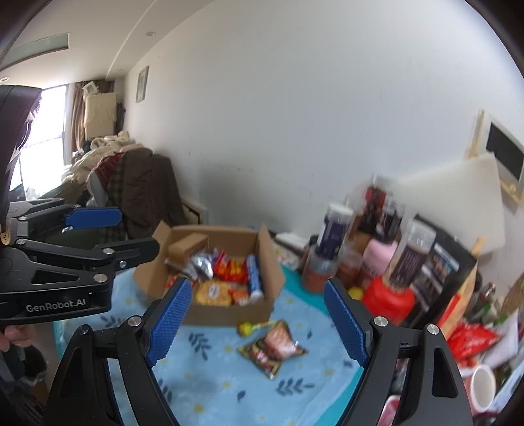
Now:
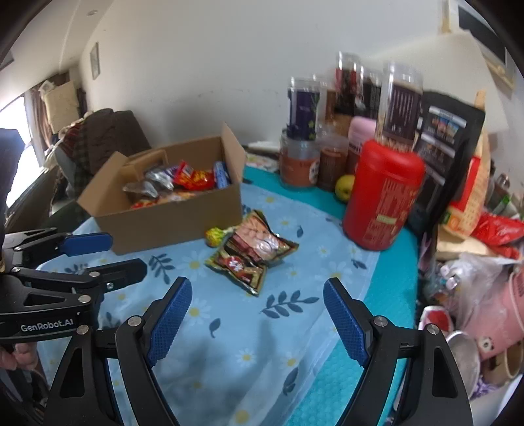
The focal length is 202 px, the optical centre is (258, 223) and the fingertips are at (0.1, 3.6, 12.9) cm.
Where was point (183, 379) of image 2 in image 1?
out of view
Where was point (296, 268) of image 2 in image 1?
[302, 363]
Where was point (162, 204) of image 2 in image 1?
[209, 303]
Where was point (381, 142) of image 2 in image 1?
[385, 284]
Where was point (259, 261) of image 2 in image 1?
[280, 358]
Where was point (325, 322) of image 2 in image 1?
[317, 401]
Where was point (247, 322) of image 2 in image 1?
[264, 395]
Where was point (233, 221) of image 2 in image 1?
[262, 320]
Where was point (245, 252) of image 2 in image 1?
[271, 352]
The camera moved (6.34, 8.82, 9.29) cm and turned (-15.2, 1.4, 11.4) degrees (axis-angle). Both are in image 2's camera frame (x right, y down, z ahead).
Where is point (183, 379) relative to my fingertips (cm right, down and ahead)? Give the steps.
Same point in image 1: out of view, so can't triangulate
Estimated depth: about 15.1 cm
Right of the camera: about -7.7 cm
Down from the camera: about 16.1 cm
From the fingertips = (right, down, depth) - fingertips = (-7.7, 16.1, 15.1) - (0.1, 3.6, 12.9) = (-7.8, 12.5, 2.2) cm
Between the fingers? no
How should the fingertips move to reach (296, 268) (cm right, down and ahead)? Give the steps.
Same point in image 1: (302, 363)
Lens distortion: too large to triangulate
Estimated depth: about 26.2 cm
Right of the camera: about 5.0 cm
Down from the camera: about 6.1 cm
From the fingertips = (right, down, depth) - fingertips = (5.0, 6.1, 26.2) - (0.1, 3.6, 12.9) = (4.9, 2.5, 13.3) cm
Between the fingers? no
